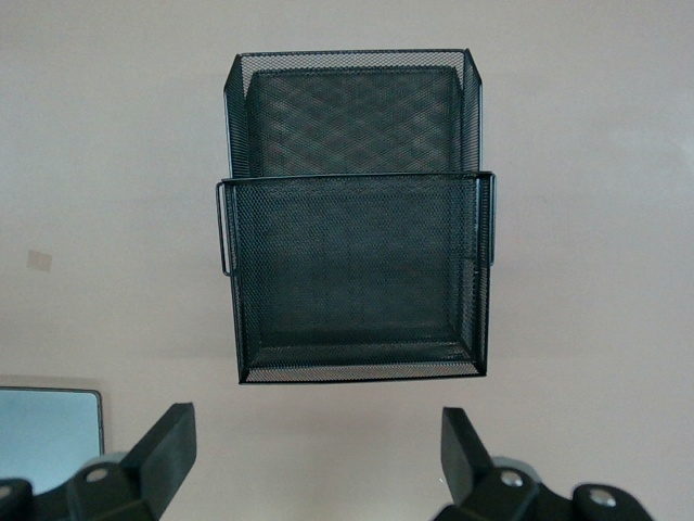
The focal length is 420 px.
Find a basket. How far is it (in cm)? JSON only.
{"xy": [355, 201], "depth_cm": 53.1}
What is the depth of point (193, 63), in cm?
50.5
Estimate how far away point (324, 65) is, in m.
0.51
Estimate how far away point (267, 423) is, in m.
0.58
